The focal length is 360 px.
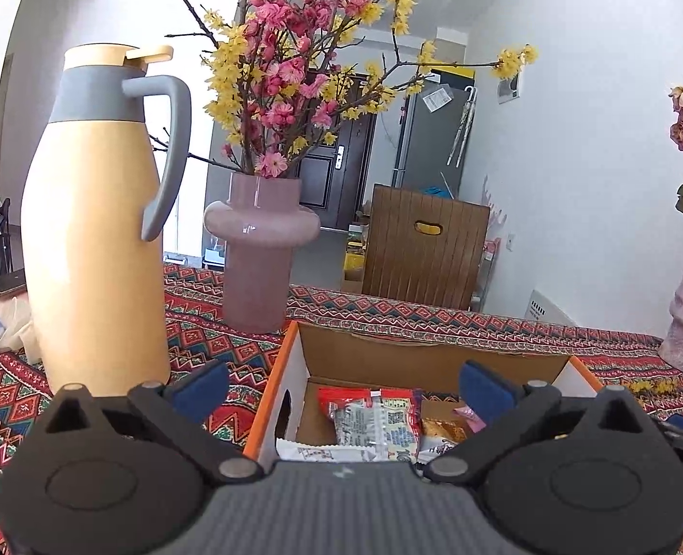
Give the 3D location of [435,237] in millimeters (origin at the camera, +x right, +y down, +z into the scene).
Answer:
(310, -131, 1158)

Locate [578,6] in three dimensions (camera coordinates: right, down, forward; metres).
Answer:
(1.107, -1.270, 1.040)

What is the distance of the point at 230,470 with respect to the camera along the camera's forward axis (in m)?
0.059

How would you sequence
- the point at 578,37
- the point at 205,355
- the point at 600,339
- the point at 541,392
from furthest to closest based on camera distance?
the point at 578,37 > the point at 600,339 > the point at 205,355 > the point at 541,392

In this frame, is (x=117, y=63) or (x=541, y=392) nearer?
(x=541, y=392)

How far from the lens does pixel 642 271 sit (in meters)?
0.816

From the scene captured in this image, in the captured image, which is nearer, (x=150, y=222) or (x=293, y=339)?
(x=150, y=222)

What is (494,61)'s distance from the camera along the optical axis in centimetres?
222.8

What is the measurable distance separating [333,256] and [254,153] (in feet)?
10.632

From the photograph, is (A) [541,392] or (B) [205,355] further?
(B) [205,355]

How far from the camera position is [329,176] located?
15.376 ft

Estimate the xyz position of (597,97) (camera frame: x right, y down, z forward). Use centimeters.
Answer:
(102.2, -71.6, 103.5)

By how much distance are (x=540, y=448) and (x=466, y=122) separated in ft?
10.451

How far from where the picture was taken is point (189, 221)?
2677mm

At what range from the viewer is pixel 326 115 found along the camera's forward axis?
0.368 m

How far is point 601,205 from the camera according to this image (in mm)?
1056

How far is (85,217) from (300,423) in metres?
0.253

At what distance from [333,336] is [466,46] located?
380.2 cm

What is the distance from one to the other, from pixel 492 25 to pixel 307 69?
2.931 m

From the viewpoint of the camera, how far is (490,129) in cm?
231.4

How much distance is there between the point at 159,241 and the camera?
0.277 m

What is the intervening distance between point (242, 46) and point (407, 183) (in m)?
2.875

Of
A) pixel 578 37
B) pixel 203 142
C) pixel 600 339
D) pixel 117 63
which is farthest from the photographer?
pixel 203 142
